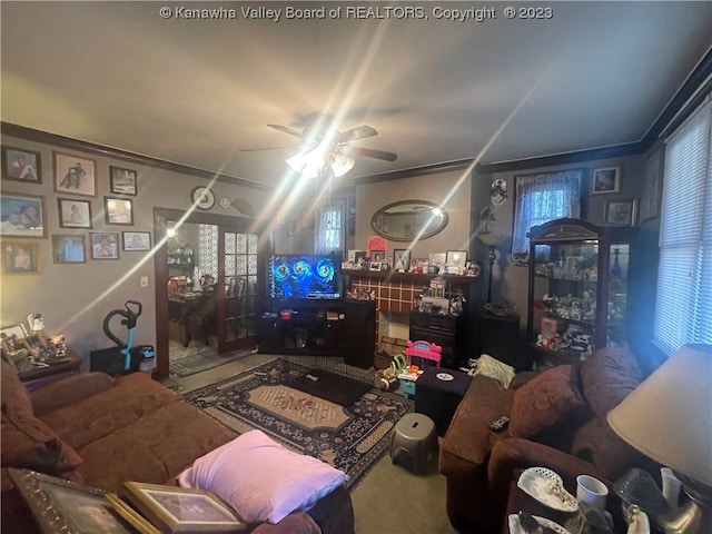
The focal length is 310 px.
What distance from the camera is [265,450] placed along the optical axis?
1.28 meters

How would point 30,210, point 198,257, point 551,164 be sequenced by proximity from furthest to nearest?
point 198,257 > point 551,164 > point 30,210

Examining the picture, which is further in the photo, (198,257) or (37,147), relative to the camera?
(198,257)

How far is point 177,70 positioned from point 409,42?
4.11ft

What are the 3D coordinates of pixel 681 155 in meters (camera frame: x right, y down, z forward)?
(2.15, -0.74, 2.03)

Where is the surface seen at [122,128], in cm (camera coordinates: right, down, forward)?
(-190, -113, 251)

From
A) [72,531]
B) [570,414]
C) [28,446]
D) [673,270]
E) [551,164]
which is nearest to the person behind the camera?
[72,531]

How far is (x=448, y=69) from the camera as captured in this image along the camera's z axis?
1.64 meters

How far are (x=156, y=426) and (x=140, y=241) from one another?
2.27 m

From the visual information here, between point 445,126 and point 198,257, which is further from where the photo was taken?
point 198,257

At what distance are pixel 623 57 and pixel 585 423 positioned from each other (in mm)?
1788

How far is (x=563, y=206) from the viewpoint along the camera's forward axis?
122 inches

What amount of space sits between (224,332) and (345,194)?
2.62 m

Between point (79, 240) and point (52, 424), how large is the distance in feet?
6.04

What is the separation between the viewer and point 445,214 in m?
3.52

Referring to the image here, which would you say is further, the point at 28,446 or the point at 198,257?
the point at 198,257

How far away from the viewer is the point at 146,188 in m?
3.32

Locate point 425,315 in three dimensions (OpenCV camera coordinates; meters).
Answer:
(0.76, 0.53, 3.37)

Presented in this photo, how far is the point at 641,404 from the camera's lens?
2.72 feet

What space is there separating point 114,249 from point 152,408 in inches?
77.2

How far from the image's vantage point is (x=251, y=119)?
2.31 meters

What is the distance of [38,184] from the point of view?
264cm

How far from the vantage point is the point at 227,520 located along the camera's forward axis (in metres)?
1.01
